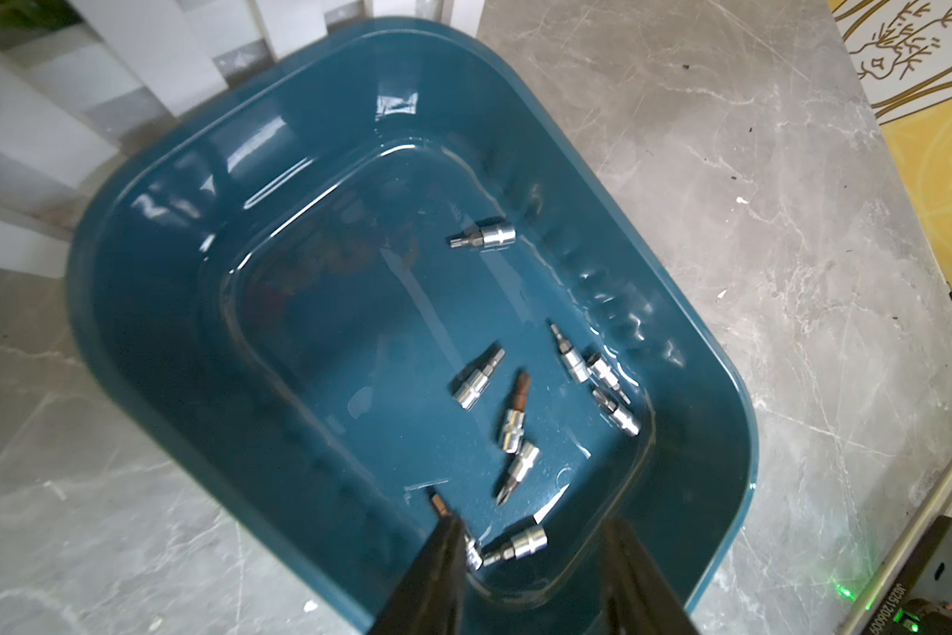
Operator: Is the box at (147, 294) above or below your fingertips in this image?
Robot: above
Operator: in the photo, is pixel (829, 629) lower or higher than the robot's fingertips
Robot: lower
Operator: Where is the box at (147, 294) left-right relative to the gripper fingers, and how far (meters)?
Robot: 0.12 left
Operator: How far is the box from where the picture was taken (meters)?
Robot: 0.13
